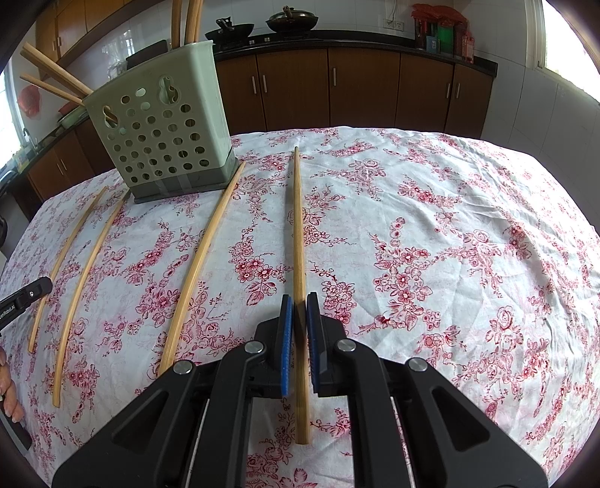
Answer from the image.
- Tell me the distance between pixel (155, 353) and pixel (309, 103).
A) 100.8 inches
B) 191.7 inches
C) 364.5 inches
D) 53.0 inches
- D
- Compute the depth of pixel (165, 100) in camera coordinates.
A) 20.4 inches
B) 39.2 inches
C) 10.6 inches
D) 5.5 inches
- D
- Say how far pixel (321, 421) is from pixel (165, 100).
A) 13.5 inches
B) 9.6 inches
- B
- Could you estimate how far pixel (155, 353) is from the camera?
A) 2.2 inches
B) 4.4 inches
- B
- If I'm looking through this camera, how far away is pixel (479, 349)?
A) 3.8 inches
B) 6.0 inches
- A
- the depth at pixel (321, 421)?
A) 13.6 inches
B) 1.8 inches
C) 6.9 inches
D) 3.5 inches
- D
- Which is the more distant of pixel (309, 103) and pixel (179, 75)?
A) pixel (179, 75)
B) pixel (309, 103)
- B
